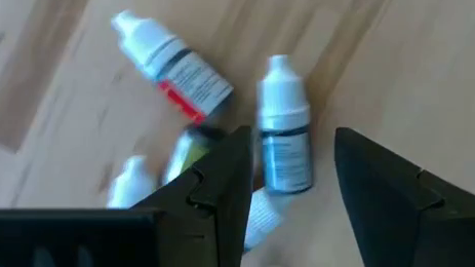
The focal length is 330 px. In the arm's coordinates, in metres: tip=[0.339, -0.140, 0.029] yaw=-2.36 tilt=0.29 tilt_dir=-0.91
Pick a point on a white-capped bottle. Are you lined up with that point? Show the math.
White-capped bottle: at (283, 112)
Spot straight below the gripper: (297, 140)
Offset right in the image: about -0.006 m
Offset up in the image: about 0.010 m
Image right, in the arm's axes = (cos(yaw), sin(yaw)) = (cos(-2.36), sin(-2.36)) = (-0.710, -0.704)
Image up, in the arm's axes = (-sin(yaw), cos(yaw)) = (0.704, -0.710)
Move = offset right * image right + offset up * image up = -0.006 * (-0.710, -0.704) + 0.010 * (0.704, -0.710) = (0.011, -0.003) m
Goal = tip + move = (0.339, -0.140) + (0.011, -0.003) = (0.350, -0.143) m
Length of the move = sqrt(0.011^2 + (-0.003)^2) = 0.011 m
Lined up (within 0.02 m)? 0.011 < 0.02, so yes
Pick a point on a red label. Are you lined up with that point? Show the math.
Red label: at (186, 107)
Spot straight below the gripper: (297, 140)
Offset right in the image: about -0.038 m
Offset up in the image: about 0.012 m
Image right, in the arm's axes = (cos(yaw), sin(yaw)) = (cos(-2.36), sin(-2.36)) = (-0.710, -0.704)
Image up, in the arm's axes = (-sin(yaw), cos(yaw)) = (0.704, -0.710)
Move = offset right * image right + offset up * image up = -0.038 * (-0.710, -0.704) + 0.012 * (0.704, -0.710) = (0.035, 0.018) m
Goal = tip + move = (0.339, -0.140) + (0.035, 0.018) = (0.374, -0.122) m
Length of the move = sqrt(0.035^2 + 0.018^2) = 0.039 m
Lined up (within 0.02 m)? 0.039 >= 0.02, so no
